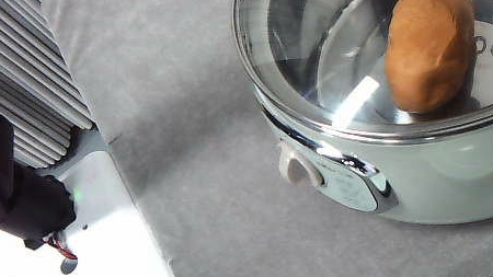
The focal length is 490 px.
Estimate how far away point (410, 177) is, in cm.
27.7
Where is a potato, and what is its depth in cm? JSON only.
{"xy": [431, 30], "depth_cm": 30.6}
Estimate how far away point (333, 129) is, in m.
0.267
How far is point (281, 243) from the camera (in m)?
0.404
